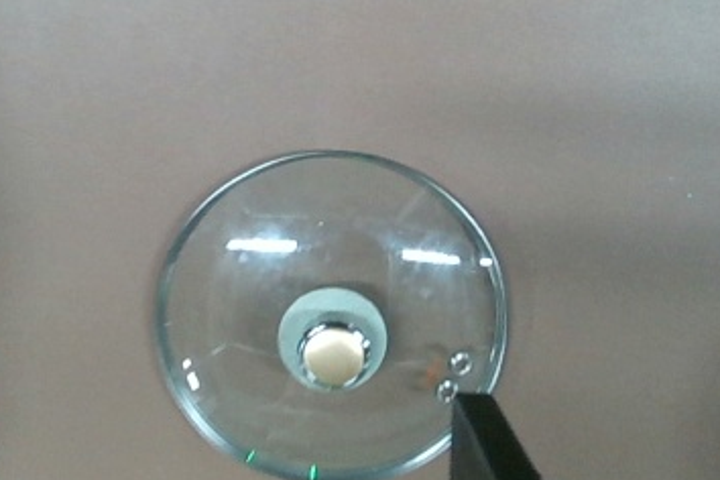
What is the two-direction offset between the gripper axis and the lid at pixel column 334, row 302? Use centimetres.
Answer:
right by 5.1 / down by 7.6
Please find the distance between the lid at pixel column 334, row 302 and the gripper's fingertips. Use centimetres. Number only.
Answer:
35.6
